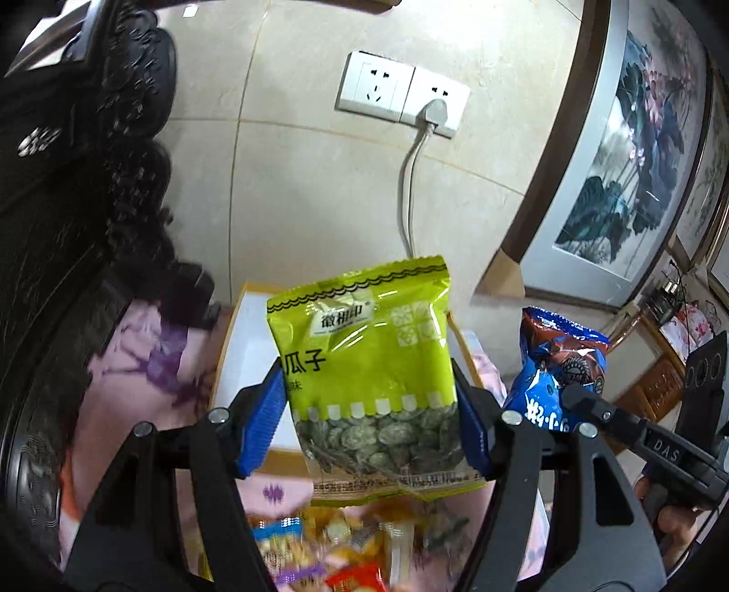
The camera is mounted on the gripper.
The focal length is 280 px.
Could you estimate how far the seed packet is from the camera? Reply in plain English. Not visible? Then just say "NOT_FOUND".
9.6 cm from the camera.
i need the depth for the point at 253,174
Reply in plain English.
35.7 cm.
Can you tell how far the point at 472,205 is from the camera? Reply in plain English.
I'd say 42.7 cm.
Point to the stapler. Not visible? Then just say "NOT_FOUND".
NOT_FOUND
